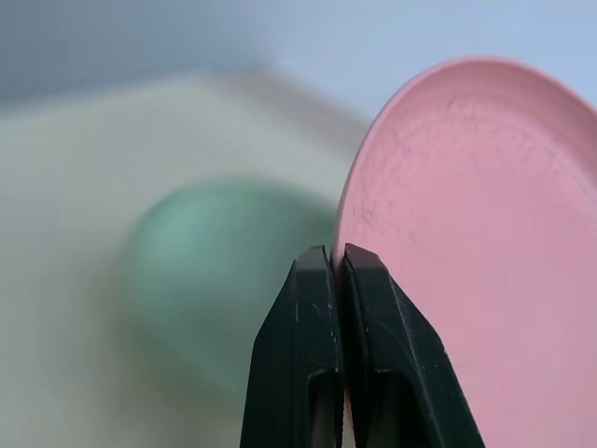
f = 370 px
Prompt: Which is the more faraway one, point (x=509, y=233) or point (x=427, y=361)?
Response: point (x=509, y=233)

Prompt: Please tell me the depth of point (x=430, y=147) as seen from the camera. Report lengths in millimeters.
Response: 142

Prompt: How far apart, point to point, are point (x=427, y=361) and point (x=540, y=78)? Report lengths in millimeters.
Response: 156

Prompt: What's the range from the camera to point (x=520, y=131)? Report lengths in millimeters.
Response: 169

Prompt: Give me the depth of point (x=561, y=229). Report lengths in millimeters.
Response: 174

